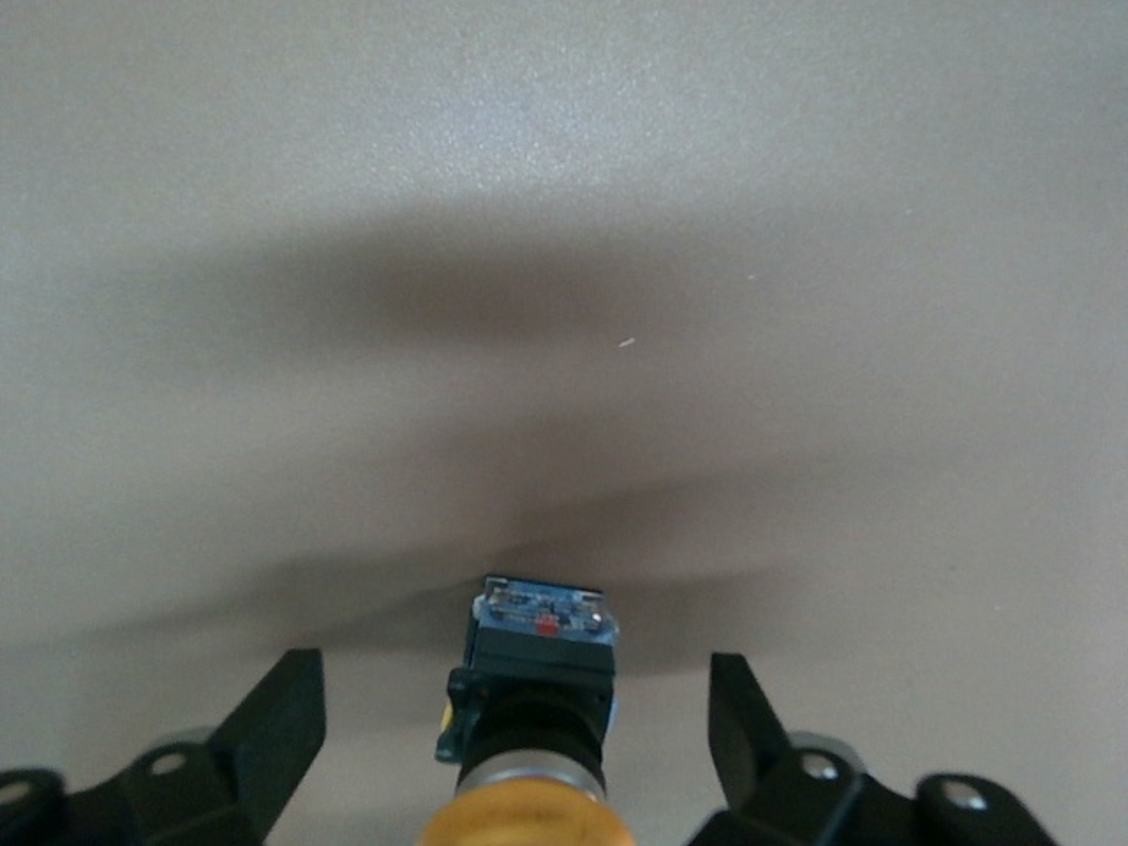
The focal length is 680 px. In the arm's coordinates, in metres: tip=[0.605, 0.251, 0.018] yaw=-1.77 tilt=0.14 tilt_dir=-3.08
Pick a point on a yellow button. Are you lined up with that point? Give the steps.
Yellow button: pixel (529, 818)
Spot straight below the gripper: (524, 620)
Offset right in the image ≈ 0.002 m
Offset up in the image ≈ 0.012 m (as if seen from straight overhead; perspective puts the point's pixel below the landing spot)
Image right, in the arm's axes = (cos(yaw), sin(yaw)) = (cos(-1.77), sin(-1.77)) = (-0.198, -0.980)
Image up, in the arm's axes = (-sin(yaw), cos(yaw)) = (0.980, -0.198)
Move = offset right × image right + offset up × image up = 0.002 × (-0.198, -0.980) + 0.012 × (0.980, -0.198) = (0.011, -0.004) m
Goal = tip + move = (0.605, 0.251) + (0.011, -0.004) = (0.616, 0.247) m
Length of the move = √(0.011² + (-0.004)²) = 0.012 m
Lined up (within 0.02 m)? 0.012 < 0.02, so yes
